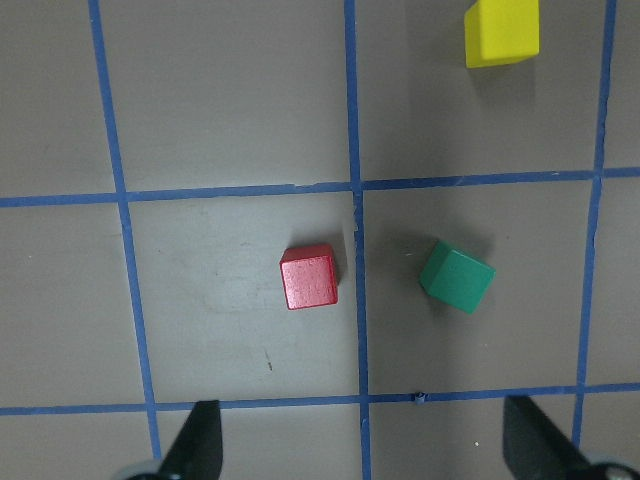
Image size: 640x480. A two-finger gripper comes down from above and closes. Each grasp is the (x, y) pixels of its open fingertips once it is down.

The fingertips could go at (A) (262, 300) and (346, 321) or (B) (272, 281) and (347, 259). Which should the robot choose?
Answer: B

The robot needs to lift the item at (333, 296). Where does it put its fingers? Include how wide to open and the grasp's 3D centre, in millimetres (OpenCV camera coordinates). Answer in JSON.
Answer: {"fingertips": [[275, 278], [345, 268]], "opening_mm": 71, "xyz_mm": [-12, 32, 463]}

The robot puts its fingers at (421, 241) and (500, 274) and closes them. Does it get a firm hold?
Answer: Yes

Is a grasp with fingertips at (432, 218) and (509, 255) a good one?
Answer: No

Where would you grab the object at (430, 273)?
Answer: [[449, 313], [459, 232]]

